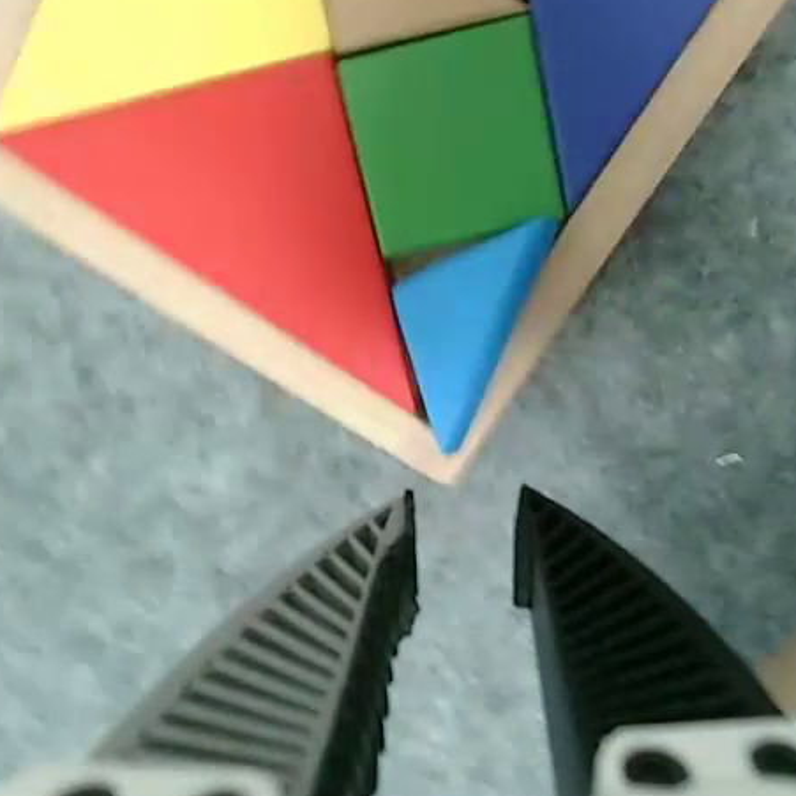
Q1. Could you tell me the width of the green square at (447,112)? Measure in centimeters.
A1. 3.6 centimeters.

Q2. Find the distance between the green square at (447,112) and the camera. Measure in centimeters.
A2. 14.6 centimeters.

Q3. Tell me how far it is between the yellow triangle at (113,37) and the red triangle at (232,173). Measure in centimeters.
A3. 3.2 centimeters.

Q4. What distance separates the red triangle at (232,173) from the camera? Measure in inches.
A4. 6.0 inches.

